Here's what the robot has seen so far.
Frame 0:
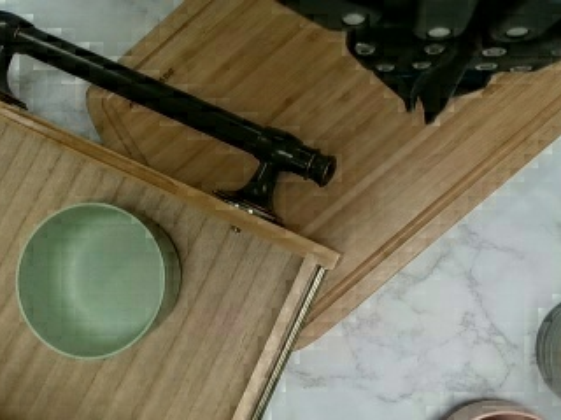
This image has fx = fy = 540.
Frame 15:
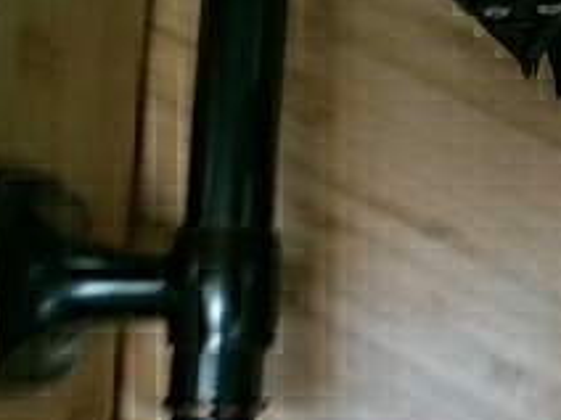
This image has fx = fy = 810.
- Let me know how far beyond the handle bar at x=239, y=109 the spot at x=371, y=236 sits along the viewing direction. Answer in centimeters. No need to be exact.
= 6
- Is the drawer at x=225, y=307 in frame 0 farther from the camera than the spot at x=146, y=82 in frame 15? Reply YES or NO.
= YES
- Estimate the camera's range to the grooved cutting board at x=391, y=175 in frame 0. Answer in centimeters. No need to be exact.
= 45
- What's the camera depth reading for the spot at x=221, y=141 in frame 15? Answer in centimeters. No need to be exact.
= 20
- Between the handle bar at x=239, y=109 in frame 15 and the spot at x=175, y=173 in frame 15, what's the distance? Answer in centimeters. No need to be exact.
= 8
